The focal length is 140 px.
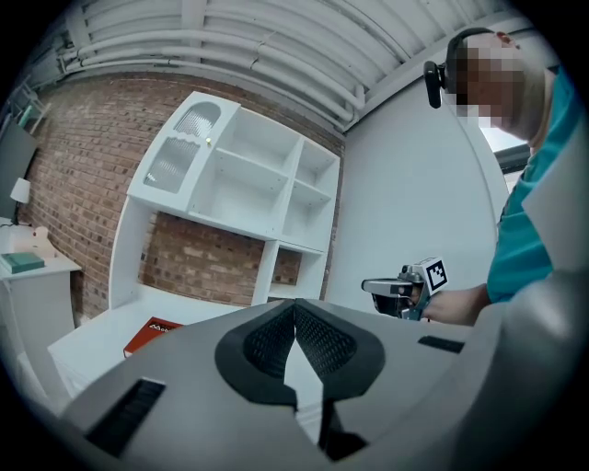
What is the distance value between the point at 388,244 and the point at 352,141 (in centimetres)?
118.4

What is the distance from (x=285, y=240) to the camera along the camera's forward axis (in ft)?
2.113

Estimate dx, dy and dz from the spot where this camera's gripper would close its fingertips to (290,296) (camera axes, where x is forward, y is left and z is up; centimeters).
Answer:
(52.1, 2.6, -24.7)

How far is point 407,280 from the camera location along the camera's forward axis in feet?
0.834

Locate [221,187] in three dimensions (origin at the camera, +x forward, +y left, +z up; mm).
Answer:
(742, 428, 276)

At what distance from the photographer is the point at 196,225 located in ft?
2.402

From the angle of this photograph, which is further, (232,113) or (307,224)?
(307,224)

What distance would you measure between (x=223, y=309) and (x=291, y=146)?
108.9 cm

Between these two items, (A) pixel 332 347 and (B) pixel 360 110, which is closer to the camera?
(A) pixel 332 347

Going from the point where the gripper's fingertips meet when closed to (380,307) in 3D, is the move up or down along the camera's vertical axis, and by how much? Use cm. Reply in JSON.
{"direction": "down", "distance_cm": 11.7}

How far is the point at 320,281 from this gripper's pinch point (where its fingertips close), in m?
0.660

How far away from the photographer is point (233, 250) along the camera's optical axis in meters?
0.821

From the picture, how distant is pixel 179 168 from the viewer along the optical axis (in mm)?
447

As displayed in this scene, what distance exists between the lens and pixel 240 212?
2.594 ft

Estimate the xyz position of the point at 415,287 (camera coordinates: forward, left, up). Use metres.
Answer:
(0.223, -0.250, -0.110)

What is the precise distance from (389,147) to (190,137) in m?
1.315

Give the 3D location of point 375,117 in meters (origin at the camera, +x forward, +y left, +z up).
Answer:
(1.037, -0.816, 1.181)

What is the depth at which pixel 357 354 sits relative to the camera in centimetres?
4.1

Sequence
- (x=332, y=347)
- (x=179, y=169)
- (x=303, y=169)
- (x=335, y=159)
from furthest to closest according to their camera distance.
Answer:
(x=303, y=169), (x=335, y=159), (x=179, y=169), (x=332, y=347)

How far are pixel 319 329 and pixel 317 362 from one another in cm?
2.5

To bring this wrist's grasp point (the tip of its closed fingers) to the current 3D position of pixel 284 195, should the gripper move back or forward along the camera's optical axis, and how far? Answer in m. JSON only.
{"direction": "forward", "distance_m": 0.556}

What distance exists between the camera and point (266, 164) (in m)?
0.881

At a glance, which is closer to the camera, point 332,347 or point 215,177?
point 332,347

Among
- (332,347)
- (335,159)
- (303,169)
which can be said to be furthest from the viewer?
(303,169)

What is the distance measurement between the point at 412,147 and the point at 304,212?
0.923 meters

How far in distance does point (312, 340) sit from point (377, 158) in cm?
131.5

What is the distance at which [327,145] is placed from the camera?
1266 mm
